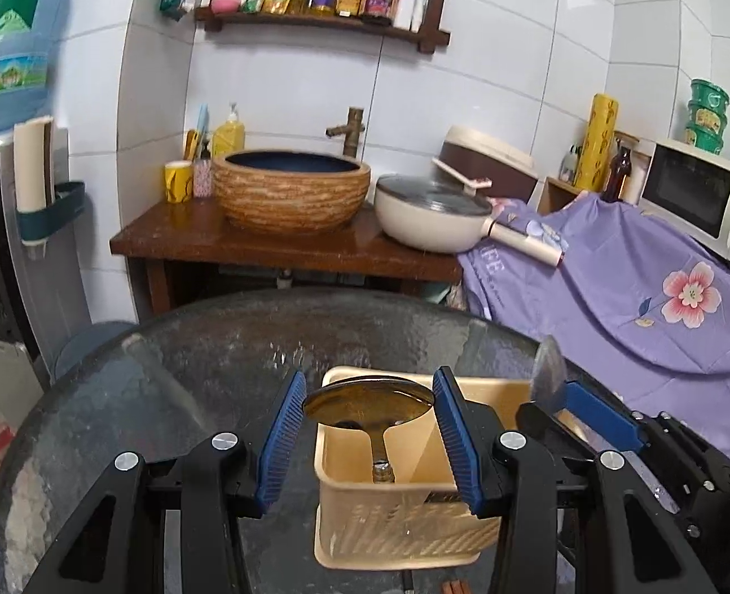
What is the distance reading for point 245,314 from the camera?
0.47m

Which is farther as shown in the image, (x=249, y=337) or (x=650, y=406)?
(x=650, y=406)

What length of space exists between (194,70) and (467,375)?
1102 mm

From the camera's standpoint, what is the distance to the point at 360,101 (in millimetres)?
933

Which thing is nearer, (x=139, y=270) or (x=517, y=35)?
(x=139, y=270)

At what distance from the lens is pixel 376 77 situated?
0.90 m

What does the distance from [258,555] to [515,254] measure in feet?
2.39

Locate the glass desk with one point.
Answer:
[202, 358]

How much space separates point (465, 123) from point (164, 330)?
3.399 ft

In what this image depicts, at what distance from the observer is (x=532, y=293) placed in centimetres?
70.7

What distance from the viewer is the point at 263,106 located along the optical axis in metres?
0.90

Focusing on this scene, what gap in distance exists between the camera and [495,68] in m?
0.90

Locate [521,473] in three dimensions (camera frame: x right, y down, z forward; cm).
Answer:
(3.4, 3.9, 6.4)

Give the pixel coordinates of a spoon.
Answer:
(369, 403)

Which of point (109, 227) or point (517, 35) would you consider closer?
point (109, 227)

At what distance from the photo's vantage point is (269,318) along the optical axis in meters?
0.47

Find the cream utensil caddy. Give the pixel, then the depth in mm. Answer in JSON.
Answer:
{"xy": [400, 527], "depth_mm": 150}

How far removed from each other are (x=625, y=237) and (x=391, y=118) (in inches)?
30.64

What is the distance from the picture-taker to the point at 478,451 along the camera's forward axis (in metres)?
0.07

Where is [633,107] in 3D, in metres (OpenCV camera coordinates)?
(0.945, -0.658, 0.803)
